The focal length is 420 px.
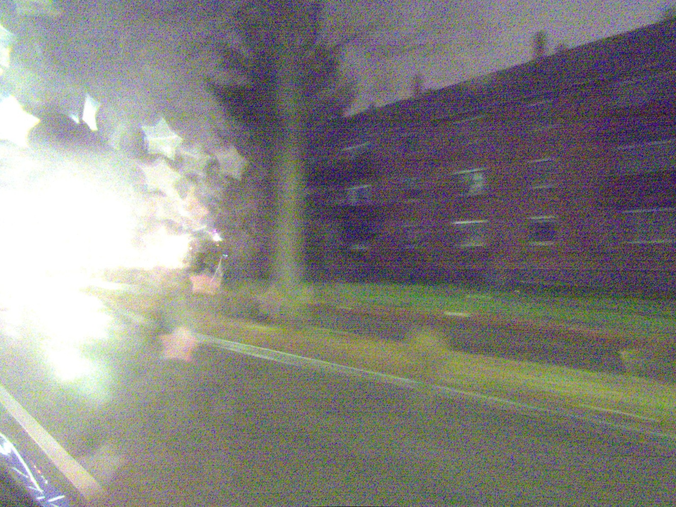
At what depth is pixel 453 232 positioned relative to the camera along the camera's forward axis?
925 inches

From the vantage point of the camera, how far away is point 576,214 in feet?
62.7

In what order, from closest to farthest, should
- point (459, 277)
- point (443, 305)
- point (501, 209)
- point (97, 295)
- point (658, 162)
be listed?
point (443, 305)
point (658, 162)
point (97, 295)
point (501, 209)
point (459, 277)

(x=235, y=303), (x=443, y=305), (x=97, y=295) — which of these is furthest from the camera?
(x=97, y=295)

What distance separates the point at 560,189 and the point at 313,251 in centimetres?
1210

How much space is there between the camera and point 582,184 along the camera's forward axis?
62.1 feet

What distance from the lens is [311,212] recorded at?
1979cm

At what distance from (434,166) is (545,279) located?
8652mm

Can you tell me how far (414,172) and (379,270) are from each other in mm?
6419

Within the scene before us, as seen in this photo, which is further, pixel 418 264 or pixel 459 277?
pixel 418 264

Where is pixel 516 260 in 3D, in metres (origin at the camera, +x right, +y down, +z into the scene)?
(9.04, 0.33, 21.03)

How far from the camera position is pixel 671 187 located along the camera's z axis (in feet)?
51.9

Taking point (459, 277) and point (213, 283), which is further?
point (459, 277)

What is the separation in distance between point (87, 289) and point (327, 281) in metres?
12.7

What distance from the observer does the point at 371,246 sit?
2755 centimetres

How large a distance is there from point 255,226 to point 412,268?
1072cm

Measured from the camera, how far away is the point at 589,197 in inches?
738

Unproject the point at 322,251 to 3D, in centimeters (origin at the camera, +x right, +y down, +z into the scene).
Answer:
(-72, -11, 1958)

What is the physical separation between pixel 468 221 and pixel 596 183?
637cm

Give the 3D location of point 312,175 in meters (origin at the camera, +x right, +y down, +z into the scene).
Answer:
(-1.32, -3.92, 21.75)

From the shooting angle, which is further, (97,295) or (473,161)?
(473,161)

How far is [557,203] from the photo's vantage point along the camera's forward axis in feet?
64.4

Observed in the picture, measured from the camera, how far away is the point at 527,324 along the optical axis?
8.08 meters
